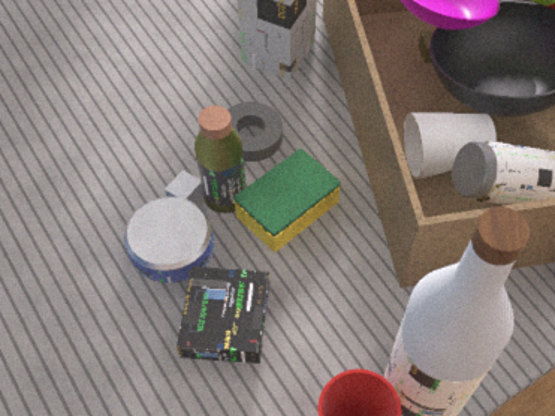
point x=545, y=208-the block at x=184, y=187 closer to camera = point x=545, y=208
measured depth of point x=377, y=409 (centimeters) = 58
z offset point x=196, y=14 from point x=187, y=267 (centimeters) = 23
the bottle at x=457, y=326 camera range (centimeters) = 45
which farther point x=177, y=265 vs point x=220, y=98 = point x=220, y=98
